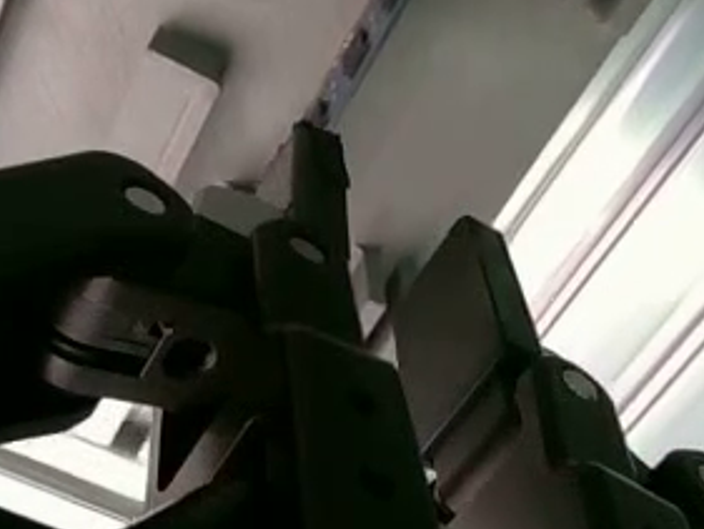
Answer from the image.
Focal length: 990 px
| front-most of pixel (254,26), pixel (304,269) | Pixel (304,269). |
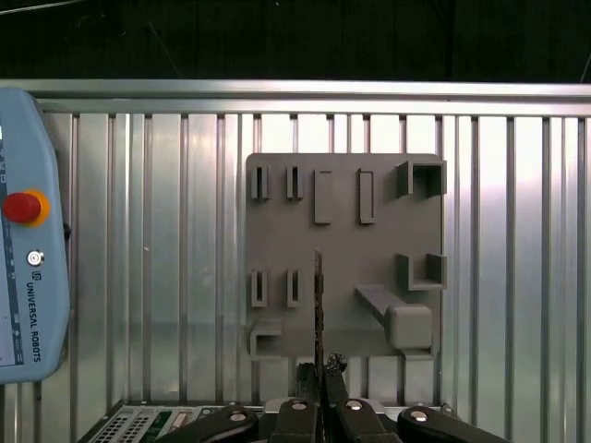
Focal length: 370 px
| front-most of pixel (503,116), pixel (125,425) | Pixel (125,425). |
